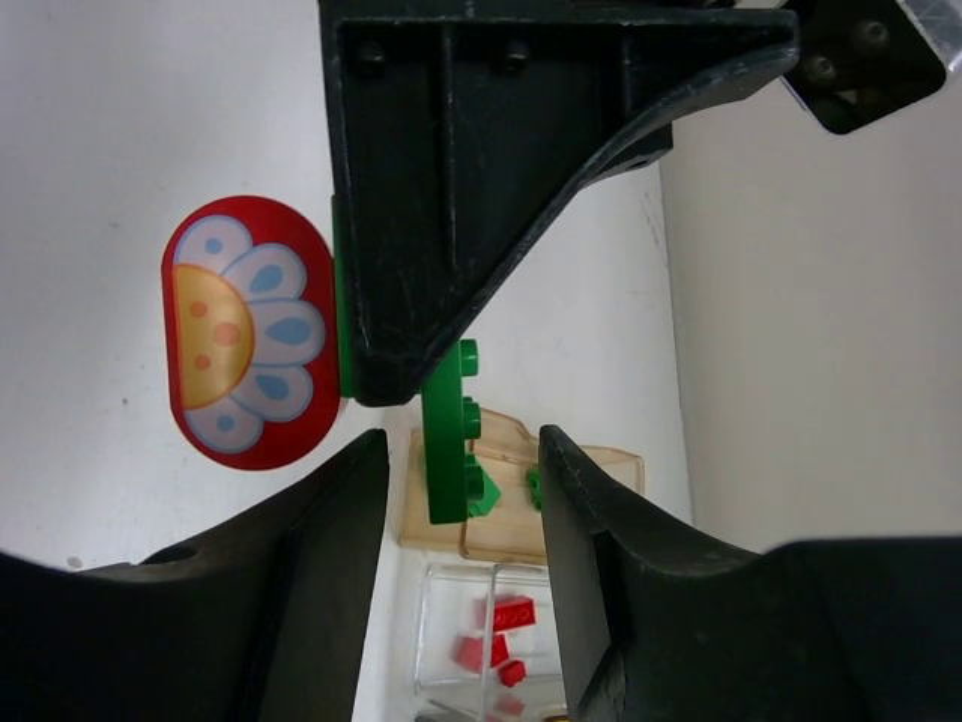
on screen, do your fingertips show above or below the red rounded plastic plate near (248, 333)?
below

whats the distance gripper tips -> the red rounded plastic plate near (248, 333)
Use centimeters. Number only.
5.7

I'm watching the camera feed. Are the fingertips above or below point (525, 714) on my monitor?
above

